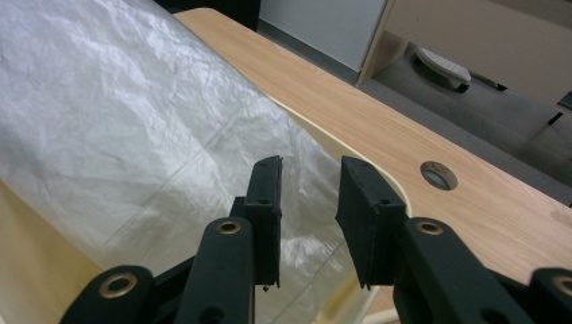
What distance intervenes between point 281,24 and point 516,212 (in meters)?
1.667

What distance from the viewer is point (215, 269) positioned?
55 millimetres

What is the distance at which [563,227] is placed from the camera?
0.353m

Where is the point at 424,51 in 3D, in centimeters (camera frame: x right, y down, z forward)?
(85.8, -67.8, 180.2)

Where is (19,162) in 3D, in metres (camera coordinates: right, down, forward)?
(-0.105, 0.000, 0.115)

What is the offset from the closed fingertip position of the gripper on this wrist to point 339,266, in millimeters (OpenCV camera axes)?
(13, 35, 4)

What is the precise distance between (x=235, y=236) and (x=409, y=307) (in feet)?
0.137

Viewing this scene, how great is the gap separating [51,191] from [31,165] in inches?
0.54

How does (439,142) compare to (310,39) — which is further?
(310,39)

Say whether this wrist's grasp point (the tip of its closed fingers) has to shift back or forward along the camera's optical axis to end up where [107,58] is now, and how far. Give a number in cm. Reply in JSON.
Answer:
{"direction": "forward", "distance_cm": 2.9}

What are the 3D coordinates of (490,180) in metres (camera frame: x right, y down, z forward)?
(0.275, 0.025, 0.390)

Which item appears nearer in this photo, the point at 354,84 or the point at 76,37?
the point at 76,37

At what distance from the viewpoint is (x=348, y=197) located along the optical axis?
0.094 metres

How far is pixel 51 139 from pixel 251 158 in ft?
0.271

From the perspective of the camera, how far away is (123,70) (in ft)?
0.457

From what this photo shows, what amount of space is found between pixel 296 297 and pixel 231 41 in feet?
1.651

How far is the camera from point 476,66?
125.0 centimetres

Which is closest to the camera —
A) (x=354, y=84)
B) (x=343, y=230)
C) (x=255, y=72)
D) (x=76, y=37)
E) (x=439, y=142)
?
(x=343, y=230)

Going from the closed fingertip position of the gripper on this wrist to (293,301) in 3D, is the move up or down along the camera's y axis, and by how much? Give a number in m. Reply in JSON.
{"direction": "down", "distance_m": 0.047}

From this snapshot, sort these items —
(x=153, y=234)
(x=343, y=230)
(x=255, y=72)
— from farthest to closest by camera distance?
(x=255, y=72) → (x=153, y=234) → (x=343, y=230)

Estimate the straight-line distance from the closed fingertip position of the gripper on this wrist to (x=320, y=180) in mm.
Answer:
12

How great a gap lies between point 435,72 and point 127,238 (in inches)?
82.86

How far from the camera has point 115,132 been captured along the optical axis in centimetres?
12.6

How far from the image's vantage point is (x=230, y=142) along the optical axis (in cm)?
12.8

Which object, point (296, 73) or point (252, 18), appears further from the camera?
point (252, 18)

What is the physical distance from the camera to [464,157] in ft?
1.358

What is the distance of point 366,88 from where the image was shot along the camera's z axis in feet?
5.303
